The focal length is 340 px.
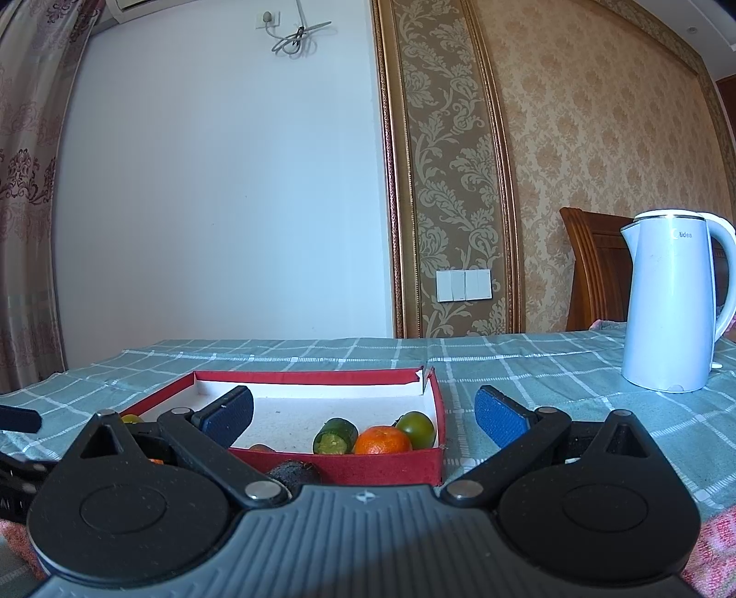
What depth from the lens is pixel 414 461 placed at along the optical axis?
0.725ft

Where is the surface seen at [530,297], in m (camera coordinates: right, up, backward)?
(0.554, 0.030, -1.060)

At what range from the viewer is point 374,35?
0.88 m

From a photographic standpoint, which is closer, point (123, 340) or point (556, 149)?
point (123, 340)

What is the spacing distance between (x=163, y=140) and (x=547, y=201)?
133.0 centimetres

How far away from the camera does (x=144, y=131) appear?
2.950 feet

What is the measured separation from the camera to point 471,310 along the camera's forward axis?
0.98 meters

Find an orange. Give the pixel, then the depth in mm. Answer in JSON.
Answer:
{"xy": [382, 440], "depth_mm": 246}

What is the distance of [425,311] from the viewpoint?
964mm

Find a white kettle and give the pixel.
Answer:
(672,300)

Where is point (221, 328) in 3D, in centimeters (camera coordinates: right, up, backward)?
(-43.9, -6.7, -98.8)

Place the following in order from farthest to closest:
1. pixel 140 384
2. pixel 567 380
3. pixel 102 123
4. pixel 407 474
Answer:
pixel 102 123
pixel 140 384
pixel 567 380
pixel 407 474

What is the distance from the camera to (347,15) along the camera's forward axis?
93.1 centimetres

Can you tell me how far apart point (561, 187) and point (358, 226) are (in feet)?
2.48

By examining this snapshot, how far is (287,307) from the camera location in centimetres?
100.7

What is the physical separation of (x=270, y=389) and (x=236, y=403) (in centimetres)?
32.9

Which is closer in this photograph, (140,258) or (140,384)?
(140,384)

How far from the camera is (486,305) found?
38.82 inches

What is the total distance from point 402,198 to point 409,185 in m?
0.04
